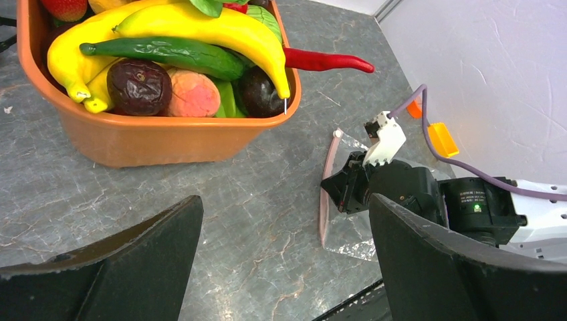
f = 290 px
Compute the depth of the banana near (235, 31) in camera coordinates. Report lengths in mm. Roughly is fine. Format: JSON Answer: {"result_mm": 279}
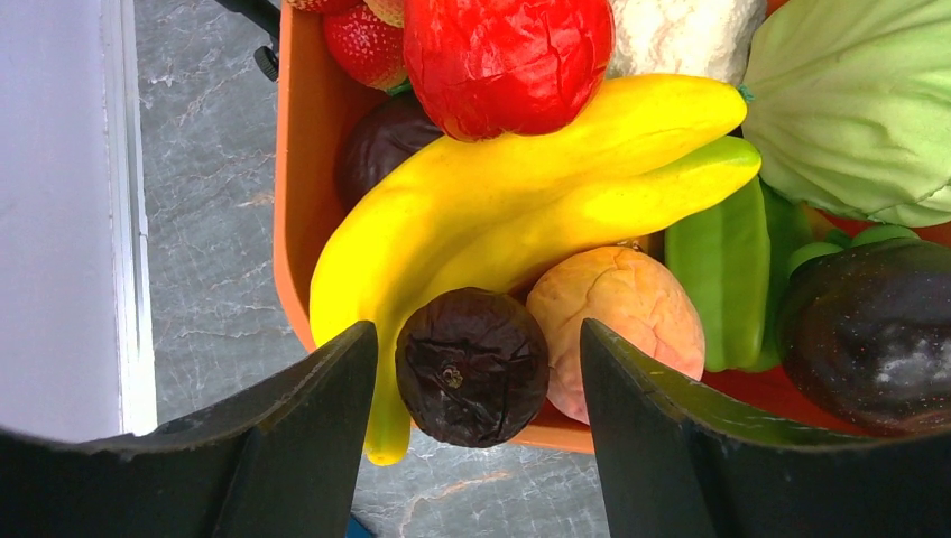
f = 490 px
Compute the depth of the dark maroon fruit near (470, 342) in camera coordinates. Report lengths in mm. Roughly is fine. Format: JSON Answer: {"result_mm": 144}
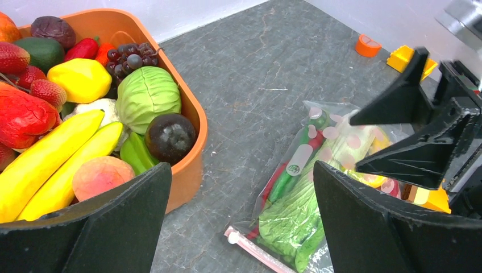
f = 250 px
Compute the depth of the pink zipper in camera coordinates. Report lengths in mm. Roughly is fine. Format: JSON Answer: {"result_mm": 372}
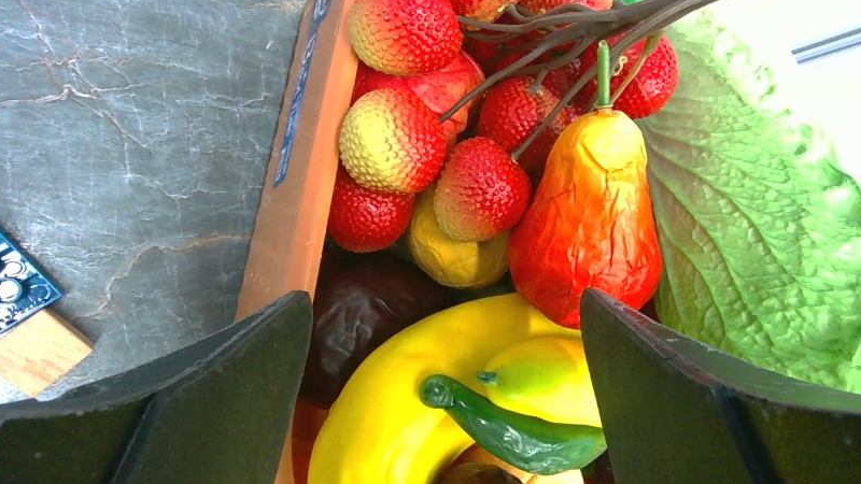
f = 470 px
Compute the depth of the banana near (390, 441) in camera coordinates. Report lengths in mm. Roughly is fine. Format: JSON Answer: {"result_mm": 146}
